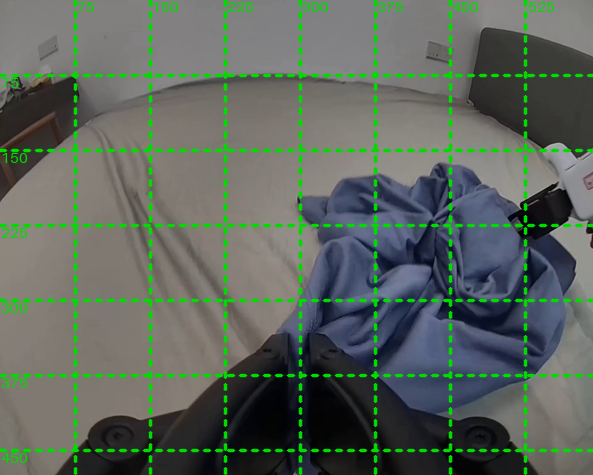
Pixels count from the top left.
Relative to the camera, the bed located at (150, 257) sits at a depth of 0.250 metres.
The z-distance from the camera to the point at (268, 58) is 0.982 metres.
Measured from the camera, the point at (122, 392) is 0.146 metres away.
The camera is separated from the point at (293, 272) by 0.244 metres.
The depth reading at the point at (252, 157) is 0.419 metres.
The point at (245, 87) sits 0.912 metres from the camera.
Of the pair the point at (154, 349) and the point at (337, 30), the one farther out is the point at (337, 30).
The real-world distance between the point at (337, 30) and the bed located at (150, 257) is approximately 1.248 metres.
